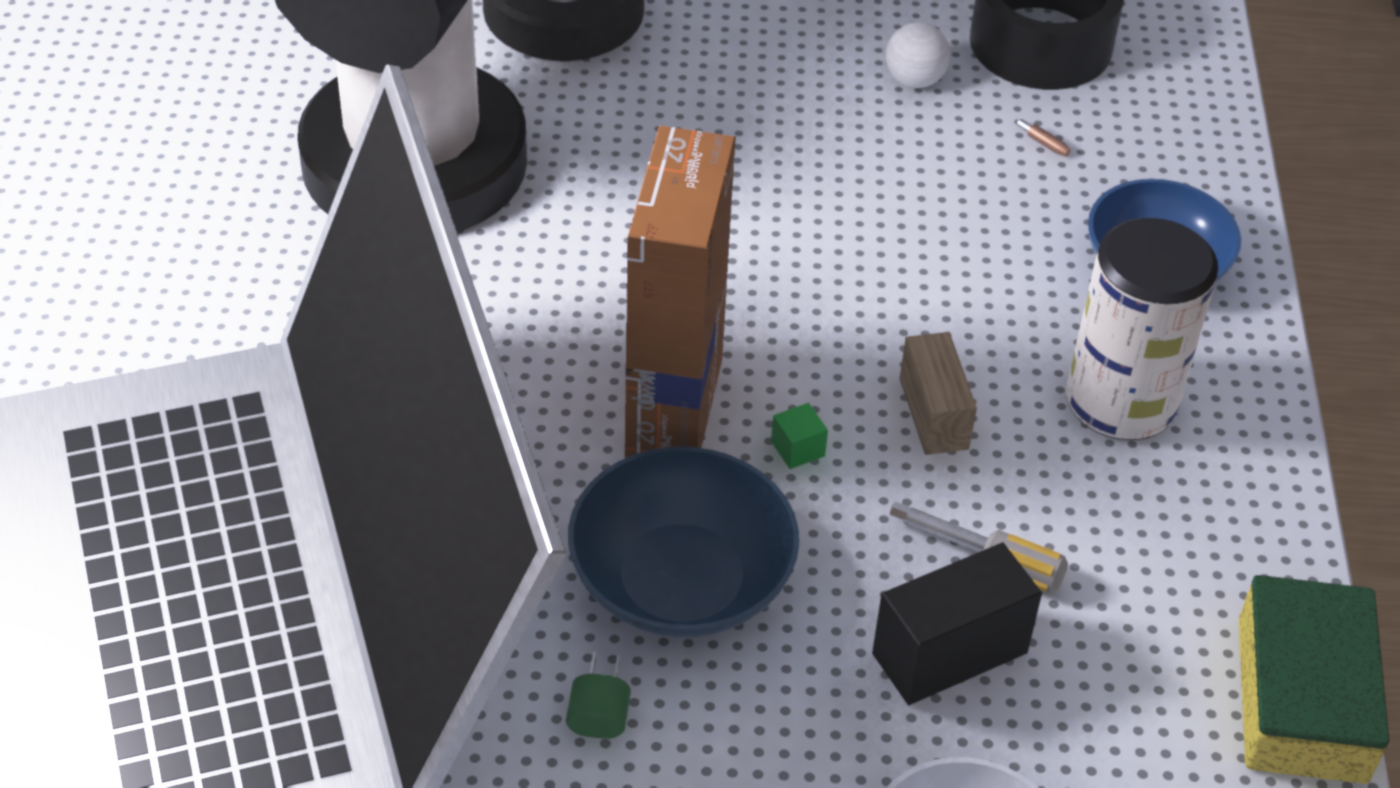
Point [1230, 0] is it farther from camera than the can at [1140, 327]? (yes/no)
Yes
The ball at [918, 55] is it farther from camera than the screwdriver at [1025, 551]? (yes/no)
Yes
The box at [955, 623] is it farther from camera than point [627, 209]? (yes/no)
No
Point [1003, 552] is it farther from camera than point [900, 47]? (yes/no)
No
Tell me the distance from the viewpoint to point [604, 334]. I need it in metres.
1.34 m
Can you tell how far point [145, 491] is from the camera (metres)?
1.24 m
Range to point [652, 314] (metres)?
1.19 m
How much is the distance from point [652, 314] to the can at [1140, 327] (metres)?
0.27 m
